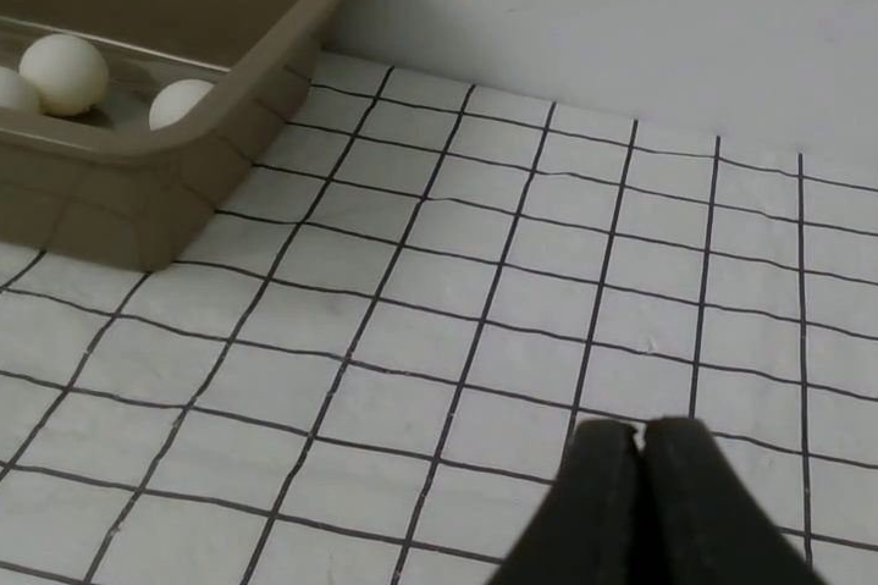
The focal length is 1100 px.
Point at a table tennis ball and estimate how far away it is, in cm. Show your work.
Location: (61, 61)
Opposite edges: (36, 91), (98, 52)
Apparent size = sqrt((98 - 36)^2 + (91 - 52)^2) = 73 px
Actual size: about 3.5 cm
Distance from the camera = focal length * actual size / apparent size = 1100 * 3.5 / 73 = 52.7 cm
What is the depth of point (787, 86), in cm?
61.0
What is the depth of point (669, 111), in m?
0.632
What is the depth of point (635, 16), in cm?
60.1
